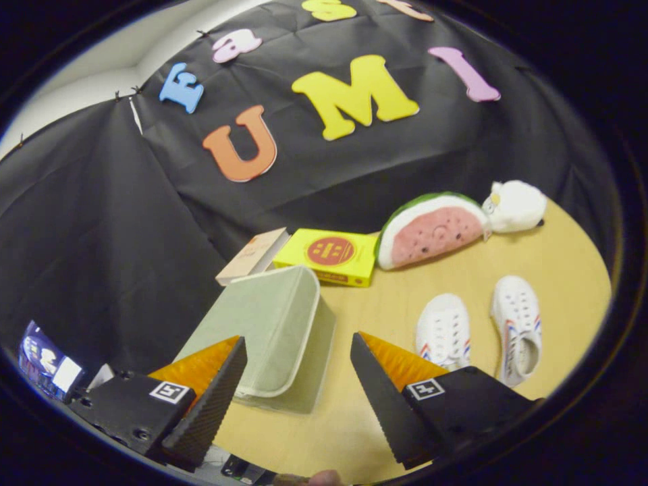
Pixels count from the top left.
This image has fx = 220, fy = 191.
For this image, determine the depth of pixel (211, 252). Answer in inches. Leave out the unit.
37.8
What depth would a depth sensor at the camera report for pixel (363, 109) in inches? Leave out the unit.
21.7
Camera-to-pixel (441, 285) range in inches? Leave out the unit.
15.3
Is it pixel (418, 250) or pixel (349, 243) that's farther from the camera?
pixel (349, 243)
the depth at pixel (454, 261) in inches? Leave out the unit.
17.1
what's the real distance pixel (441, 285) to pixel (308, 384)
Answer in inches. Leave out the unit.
12.7
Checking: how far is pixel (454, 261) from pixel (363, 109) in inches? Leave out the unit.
22.1
